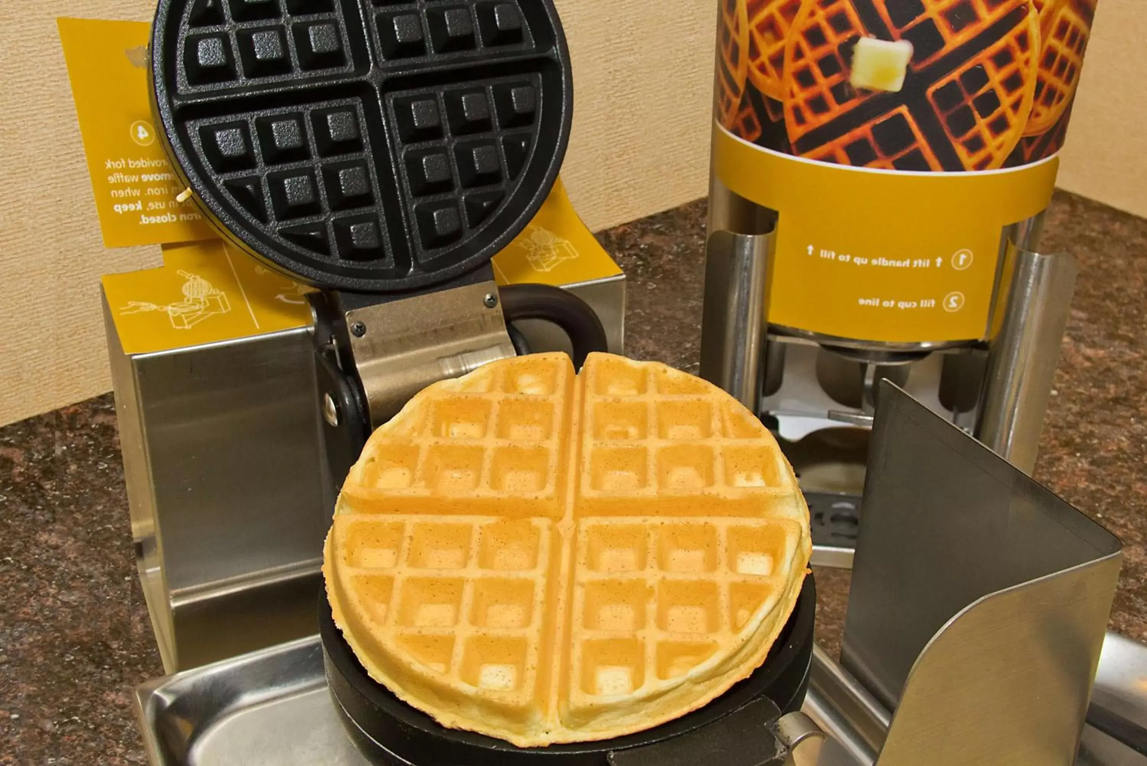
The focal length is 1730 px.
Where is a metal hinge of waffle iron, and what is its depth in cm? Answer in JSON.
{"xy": [398, 351], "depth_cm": 73.8}
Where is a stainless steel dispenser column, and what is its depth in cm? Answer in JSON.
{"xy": [1025, 354], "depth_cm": 79.0}
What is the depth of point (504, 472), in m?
0.703
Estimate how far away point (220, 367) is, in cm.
74.7
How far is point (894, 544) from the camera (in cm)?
72.2
